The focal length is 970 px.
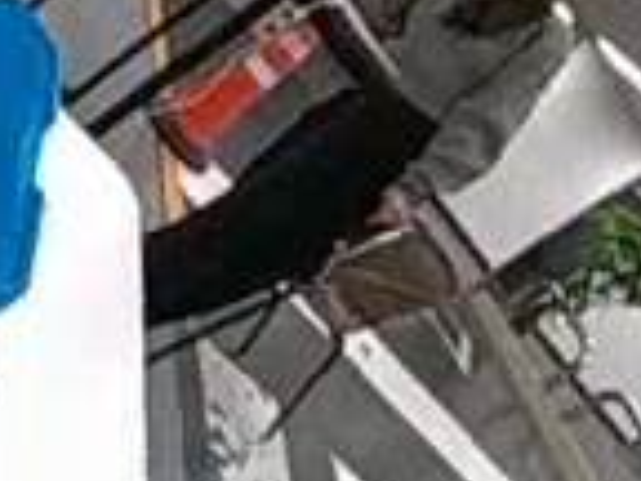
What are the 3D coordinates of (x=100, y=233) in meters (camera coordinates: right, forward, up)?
(-0.177, 0.774, 0.006)

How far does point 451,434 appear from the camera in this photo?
5084 millimetres

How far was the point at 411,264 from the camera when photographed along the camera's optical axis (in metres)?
2.779

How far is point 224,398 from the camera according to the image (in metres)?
2.803

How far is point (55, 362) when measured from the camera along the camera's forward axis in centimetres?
60.3

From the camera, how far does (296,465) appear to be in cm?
298.7

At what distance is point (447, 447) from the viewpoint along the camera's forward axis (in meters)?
4.834

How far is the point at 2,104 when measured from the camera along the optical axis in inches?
24.53

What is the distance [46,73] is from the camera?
0.653 m

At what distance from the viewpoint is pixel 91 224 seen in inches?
30.30
